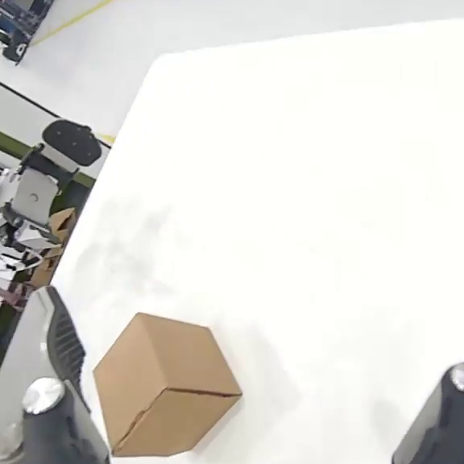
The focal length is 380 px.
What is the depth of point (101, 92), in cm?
268.6
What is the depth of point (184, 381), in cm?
29.2
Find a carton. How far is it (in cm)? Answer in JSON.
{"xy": [166, 381], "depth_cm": 27.9}
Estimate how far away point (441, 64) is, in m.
0.290
